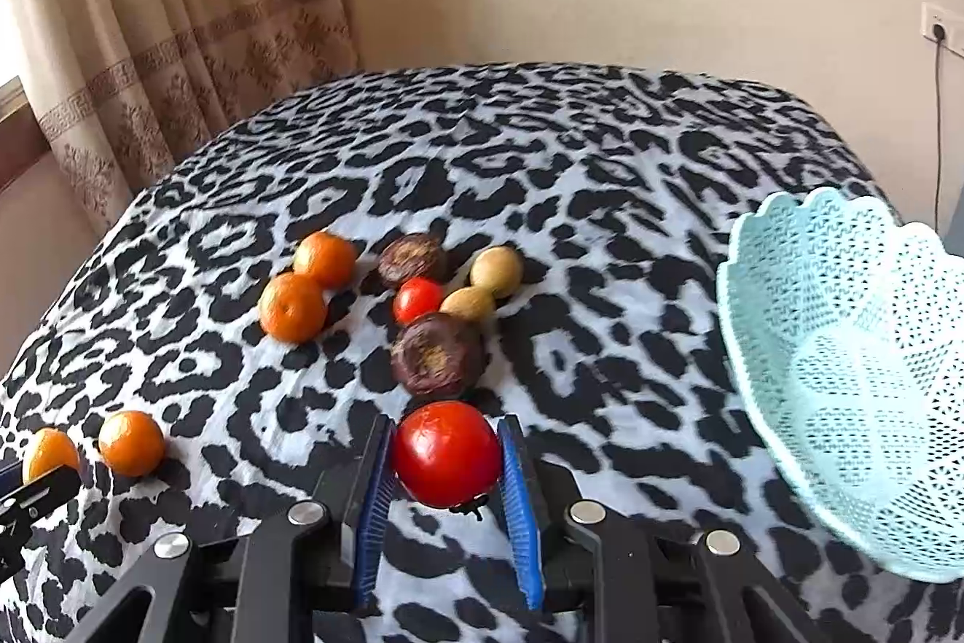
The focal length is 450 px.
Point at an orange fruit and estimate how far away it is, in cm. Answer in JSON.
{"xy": [129, 437], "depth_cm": 18.8}
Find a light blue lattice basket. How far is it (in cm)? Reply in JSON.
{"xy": [825, 289], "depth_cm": 18.7}
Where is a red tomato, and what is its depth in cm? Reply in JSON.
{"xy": [445, 453], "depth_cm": 10.5}
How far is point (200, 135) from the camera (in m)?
0.689
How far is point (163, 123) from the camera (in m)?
0.625
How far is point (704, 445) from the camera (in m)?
0.166
